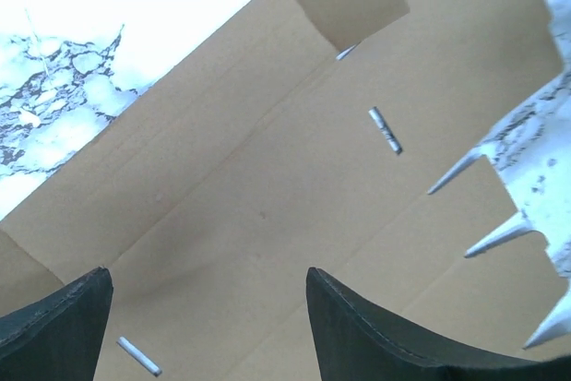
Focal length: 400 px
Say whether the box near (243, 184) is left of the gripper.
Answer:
No.
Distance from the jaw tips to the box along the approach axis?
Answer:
2.5 inches.
